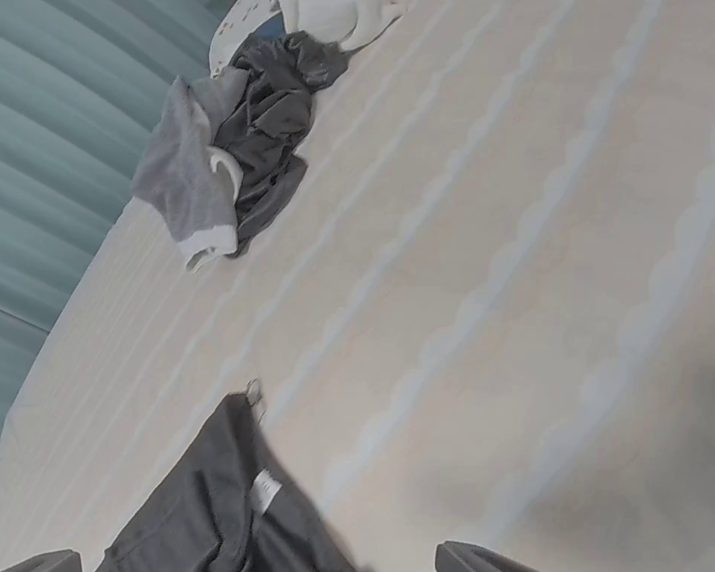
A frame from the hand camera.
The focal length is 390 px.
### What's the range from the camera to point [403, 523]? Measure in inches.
I'd estimate 6.4in.

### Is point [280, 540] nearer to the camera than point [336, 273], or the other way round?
Should be point [280, 540].

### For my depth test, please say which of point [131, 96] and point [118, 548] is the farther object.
Point [131, 96] is the more distant one.

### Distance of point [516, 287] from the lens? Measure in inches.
Depth: 7.9in.

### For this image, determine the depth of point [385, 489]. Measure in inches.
That's 7.0in.

